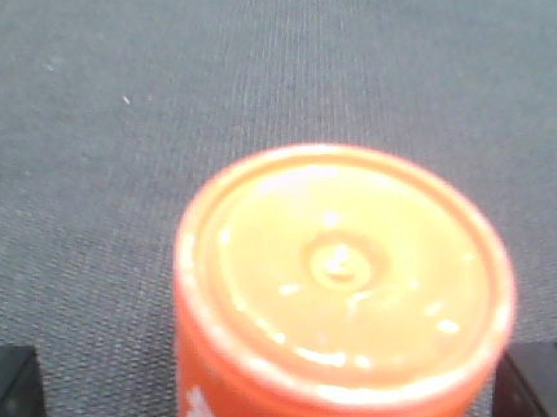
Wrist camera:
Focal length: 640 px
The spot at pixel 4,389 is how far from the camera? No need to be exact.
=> around 93 millimeters
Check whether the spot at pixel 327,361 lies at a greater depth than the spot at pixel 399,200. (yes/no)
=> no
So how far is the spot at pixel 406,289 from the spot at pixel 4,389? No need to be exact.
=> around 59 millimeters
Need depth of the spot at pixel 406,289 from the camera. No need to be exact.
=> around 84 millimeters
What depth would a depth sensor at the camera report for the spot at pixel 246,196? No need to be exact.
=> around 94 millimeters
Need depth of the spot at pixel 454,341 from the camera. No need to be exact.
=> around 79 millimeters
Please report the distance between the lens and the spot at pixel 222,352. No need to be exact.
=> around 77 millimeters
